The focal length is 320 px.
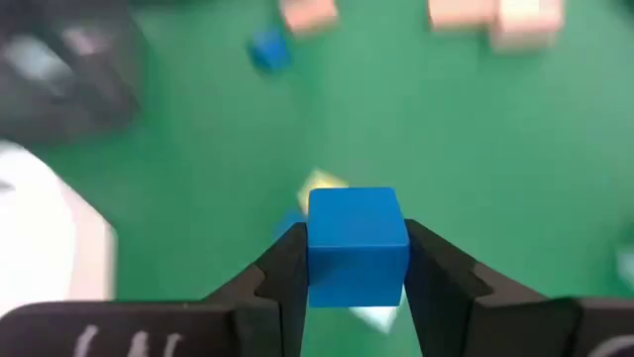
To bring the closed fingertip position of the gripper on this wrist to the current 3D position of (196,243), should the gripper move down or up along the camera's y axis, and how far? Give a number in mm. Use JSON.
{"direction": "down", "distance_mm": 32}

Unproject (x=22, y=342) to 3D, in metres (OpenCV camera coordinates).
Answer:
(-0.034, 0.018, 0.036)

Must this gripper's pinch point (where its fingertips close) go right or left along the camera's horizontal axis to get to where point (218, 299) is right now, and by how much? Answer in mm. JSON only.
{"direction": "left", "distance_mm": 28}

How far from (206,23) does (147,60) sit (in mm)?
88

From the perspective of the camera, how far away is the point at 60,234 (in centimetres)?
19.7

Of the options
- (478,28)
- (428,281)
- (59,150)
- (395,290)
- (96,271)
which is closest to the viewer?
(428,281)

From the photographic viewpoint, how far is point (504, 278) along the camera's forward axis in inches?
2.60

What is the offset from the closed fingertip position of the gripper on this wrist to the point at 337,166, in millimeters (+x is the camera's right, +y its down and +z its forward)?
(6, -30, 170)

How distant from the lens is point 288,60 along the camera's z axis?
351 mm

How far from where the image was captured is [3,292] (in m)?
0.230

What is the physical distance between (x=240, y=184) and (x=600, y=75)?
361 mm

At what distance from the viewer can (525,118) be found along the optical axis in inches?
11.44

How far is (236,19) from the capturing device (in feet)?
1.300

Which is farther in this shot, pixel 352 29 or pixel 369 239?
pixel 352 29

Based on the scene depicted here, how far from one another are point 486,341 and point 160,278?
0.243m

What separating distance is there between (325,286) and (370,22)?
0.358 metres

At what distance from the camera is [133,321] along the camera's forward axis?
0.114ft

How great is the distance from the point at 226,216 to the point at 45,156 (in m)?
0.204

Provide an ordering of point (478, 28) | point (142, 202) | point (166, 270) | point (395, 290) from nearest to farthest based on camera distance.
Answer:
point (395, 290) < point (166, 270) < point (142, 202) < point (478, 28)

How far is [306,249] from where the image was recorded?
88 millimetres

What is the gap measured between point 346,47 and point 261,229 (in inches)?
8.89

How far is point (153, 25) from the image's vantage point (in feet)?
1.326

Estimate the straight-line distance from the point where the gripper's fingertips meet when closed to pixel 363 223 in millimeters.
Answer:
14

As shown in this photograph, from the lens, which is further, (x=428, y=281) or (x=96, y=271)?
(x=96, y=271)

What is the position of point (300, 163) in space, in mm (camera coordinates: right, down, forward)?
(-16, -15, 284)

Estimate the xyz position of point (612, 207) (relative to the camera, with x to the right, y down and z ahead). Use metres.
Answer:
(0.227, 0.022, 0.244)

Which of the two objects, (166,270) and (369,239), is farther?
(166,270)
